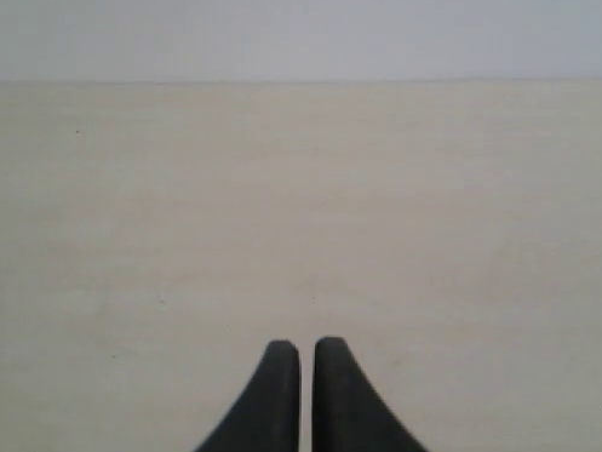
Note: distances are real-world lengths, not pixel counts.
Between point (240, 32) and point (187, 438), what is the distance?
1.508 feet

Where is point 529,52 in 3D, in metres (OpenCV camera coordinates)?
(0.246, -0.186, 0.642)

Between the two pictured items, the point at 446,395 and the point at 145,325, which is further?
the point at 145,325

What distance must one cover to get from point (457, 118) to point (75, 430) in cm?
43.9

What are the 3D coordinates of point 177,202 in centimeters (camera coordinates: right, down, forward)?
(-9.8, -1.8, 47.4)

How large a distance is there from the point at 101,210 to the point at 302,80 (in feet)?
0.97

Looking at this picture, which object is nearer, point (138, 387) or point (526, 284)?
point (138, 387)

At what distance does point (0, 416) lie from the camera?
1.034 feet

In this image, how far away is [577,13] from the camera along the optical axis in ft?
2.02

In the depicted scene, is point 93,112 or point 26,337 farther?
point 93,112

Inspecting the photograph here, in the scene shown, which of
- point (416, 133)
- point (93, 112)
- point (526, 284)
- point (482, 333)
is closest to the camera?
point (482, 333)

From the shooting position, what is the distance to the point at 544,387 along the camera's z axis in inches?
12.63

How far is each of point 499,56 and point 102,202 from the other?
1.445 ft

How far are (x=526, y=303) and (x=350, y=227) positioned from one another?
134 millimetres

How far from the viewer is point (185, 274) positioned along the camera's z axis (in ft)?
1.32

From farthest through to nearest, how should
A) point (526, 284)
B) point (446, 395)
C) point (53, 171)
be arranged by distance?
point (53, 171) > point (526, 284) > point (446, 395)

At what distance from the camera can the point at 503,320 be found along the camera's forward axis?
361mm

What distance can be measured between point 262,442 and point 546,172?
0.47 metres

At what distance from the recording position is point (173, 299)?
383 millimetres

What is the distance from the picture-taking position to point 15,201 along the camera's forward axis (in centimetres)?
48.1

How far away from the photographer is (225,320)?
1.205ft

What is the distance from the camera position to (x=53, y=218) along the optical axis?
0.46 m

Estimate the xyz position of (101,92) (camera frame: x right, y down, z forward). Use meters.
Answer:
(-0.217, -0.145, 0.653)
